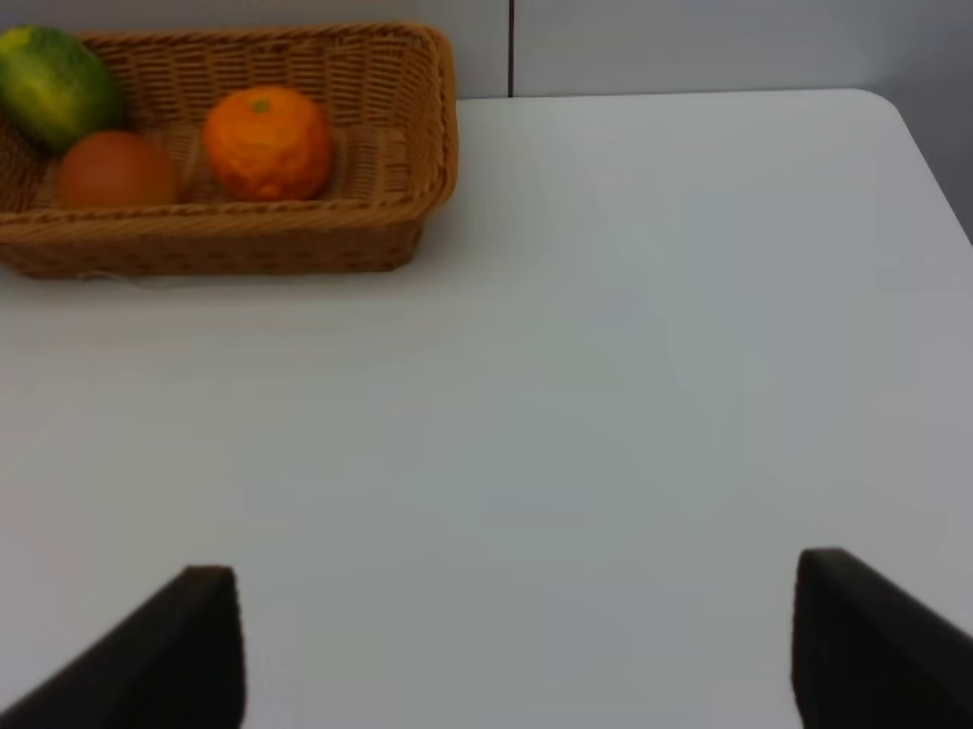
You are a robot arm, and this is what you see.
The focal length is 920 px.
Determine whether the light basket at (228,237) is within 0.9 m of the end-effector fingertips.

Yes

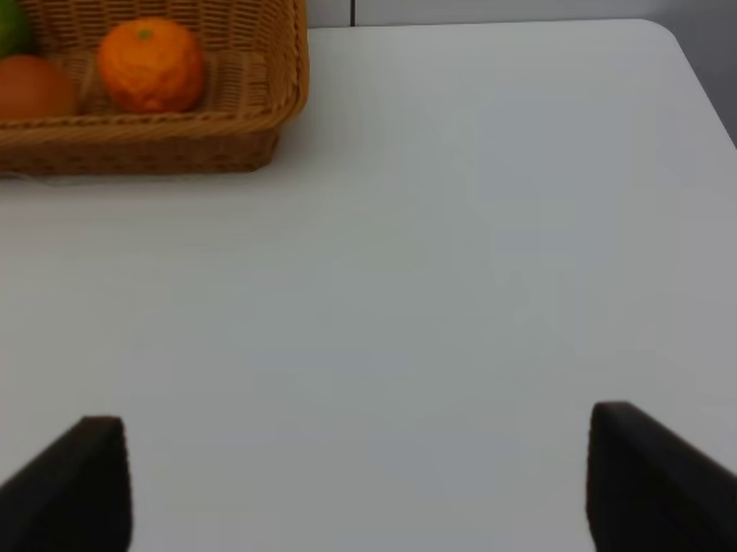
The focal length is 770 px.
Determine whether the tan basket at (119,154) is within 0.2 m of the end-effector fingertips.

No

